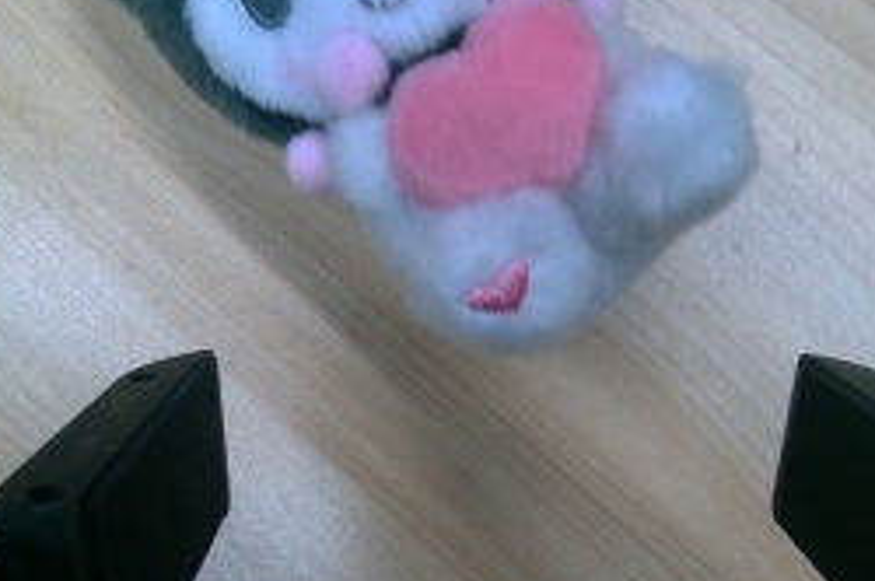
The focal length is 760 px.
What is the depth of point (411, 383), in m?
0.147
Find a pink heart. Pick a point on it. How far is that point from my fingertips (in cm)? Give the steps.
Where the fingertips would meet: pixel (499, 415), depth ~ 11.2 cm
Pink heart: pixel (495, 99), depth ~ 9.5 cm
Forward = object depth - fingertip depth = 9.5 - 11.2 = -1.7 cm
Right of the fingertips ~ -0.2 cm
Down from the fingertips ~ -4.0 cm
Total distance = sqrt(forward**2 + right**2 + down**2) = sqrt((-1.7)**2 + (-0.2)**2 + (-4.0)**2) = 4.4 cm
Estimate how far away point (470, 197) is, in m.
0.098
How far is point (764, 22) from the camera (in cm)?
14.5
